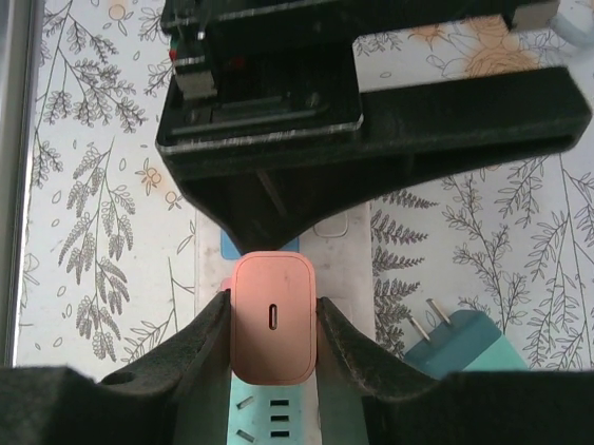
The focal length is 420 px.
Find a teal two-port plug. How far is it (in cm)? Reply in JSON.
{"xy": [466, 342], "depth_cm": 18.4}
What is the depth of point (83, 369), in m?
0.200
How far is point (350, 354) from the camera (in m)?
0.090
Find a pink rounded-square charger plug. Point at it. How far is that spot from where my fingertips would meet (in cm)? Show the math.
Where the fingertips would meet: at (275, 304), depth ≈ 14.9 cm
Pink rounded-square charger plug: at (272, 282), depth ≈ 13.4 cm
Forward = object depth - fingertip depth = 13.4 - 14.9 = -1.5 cm
Right of the fingertips ≈ -0.1 cm
Down from the fingertips ≈ -0.9 cm
Distance = √(forward² + right² + down²) = √((-1.5)² + (-0.1)² + (-0.9)²) = 1.8 cm
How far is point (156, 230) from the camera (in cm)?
21.1
